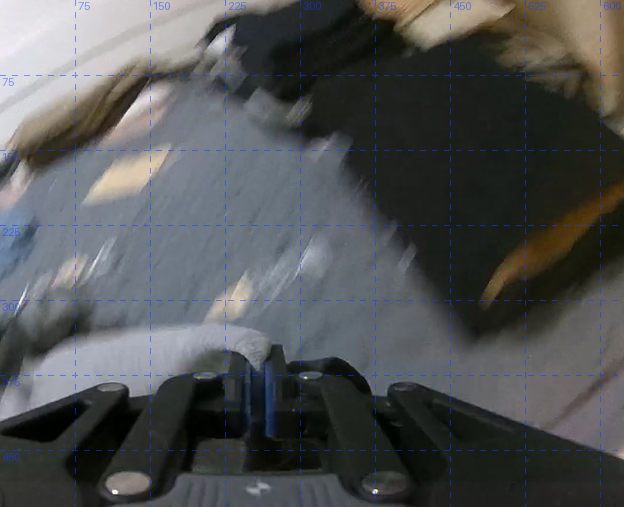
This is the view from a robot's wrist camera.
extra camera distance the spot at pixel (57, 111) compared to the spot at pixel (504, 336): 104.6 cm.
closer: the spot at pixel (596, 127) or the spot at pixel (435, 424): The spot at pixel (435, 424).
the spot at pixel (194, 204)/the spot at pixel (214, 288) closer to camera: The spot at pixel (214, 288).
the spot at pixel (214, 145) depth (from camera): 87.1 cm.
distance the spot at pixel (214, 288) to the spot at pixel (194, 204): 23.4 cm.
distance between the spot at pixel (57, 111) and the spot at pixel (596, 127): 162.1 cm.
